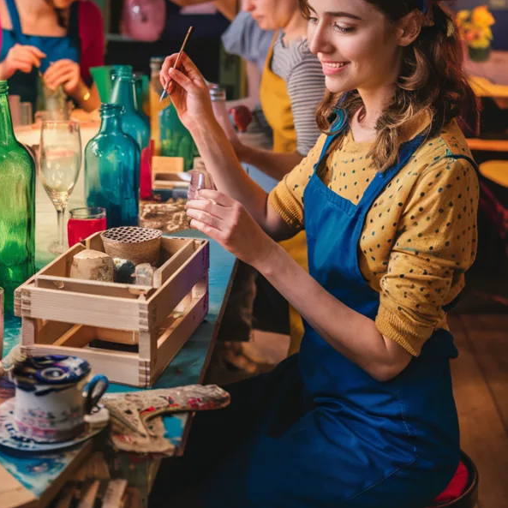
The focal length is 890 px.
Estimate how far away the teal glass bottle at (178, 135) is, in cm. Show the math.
Endpoints: (159, 113), (191, 168)
True size ~ 17.8 cm
Size in the image = sqrt((191 - 159)**2 + (168 - 113)**2) = 64 px
Distance = focal length * true size / size in the image = 890 * 17.8 / 64 = 247.5 cm
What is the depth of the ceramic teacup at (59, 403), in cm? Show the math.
Endpoints: (14, 384), (107, 384)
True size ~ 11.0 cm
Size in the image = 107 - 14 = 93 px
Distance = focal length * true size / size in the image = 890 * 11.0 / 93 = 105.3 cm
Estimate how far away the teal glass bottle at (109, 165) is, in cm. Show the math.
Endpoints: (112, 104), (112, 227)
True size ~ 24.6 cm
Size in the image = 227 - 104 = 123 px
Distance = focal length * true size / size in the image = 890 * 24.6 / 123 = 178.0 cm
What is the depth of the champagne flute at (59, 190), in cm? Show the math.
Endpoints: (59, 119), (59, 254)
True size ~ 26.3 cm
Size in the image = 254 - 119 = 135 px
Distance = focal length * true size / size in the image = 890 * 26.3 / 135 = 173.4 cm
